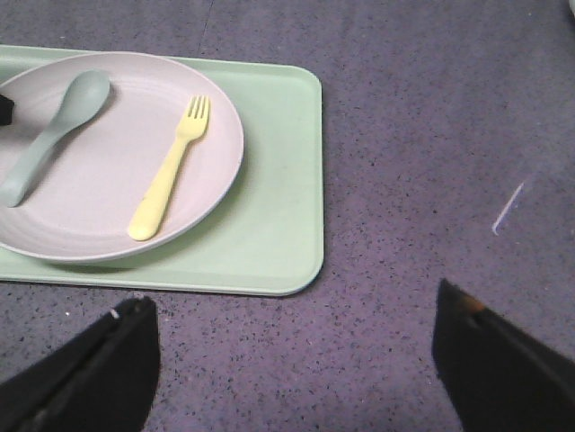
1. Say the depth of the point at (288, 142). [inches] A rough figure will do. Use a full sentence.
The point at (288, 142) has a depth from the camera of 16 in.
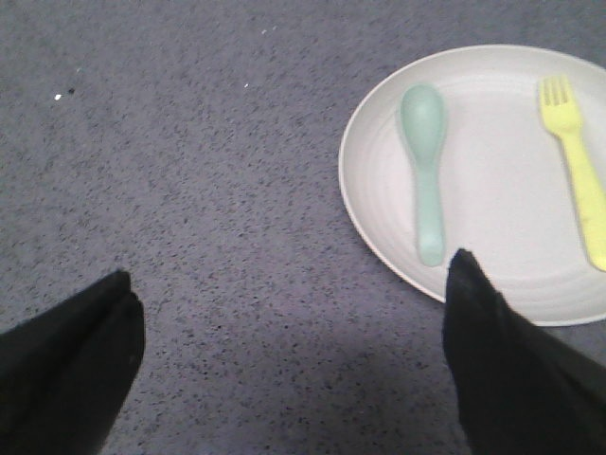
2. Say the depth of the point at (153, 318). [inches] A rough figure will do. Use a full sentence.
The point at (153, 318) has a depth from the camera of 13 in.
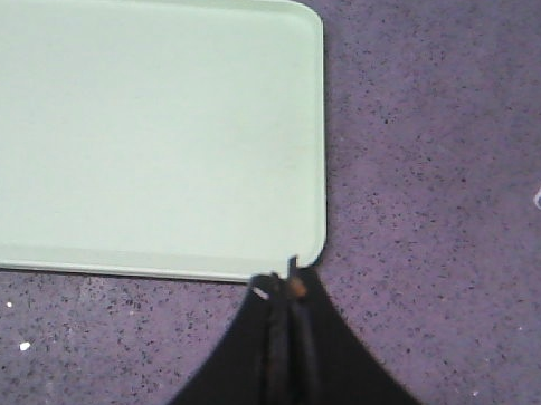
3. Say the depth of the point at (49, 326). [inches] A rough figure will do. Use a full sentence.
The point at (49, 326) has a depth from the camera of 12 in.
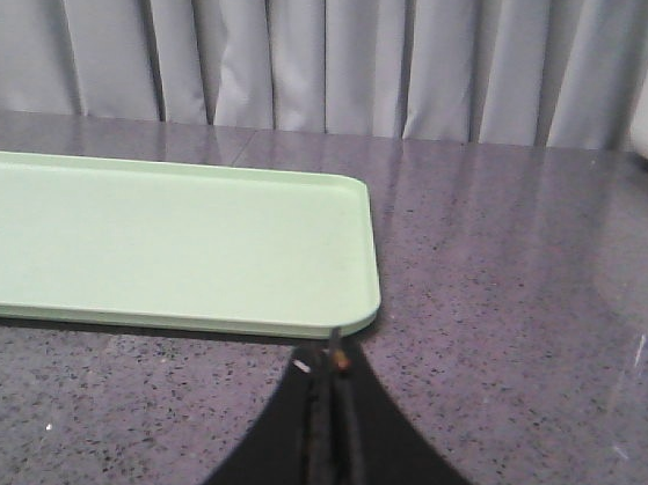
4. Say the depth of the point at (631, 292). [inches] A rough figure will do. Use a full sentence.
The point at (631, 292) has a depth from the camera of 15 in.
